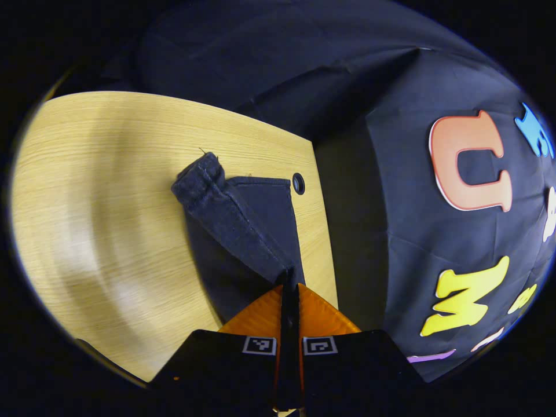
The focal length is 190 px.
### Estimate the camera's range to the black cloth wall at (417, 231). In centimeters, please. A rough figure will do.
36 cm

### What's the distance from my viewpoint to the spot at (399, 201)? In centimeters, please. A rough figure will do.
38 cm

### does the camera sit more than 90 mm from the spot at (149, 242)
yep

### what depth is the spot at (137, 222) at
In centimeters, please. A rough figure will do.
15 cm

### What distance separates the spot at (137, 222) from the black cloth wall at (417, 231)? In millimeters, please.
533 mm

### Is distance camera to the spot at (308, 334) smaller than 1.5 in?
nope

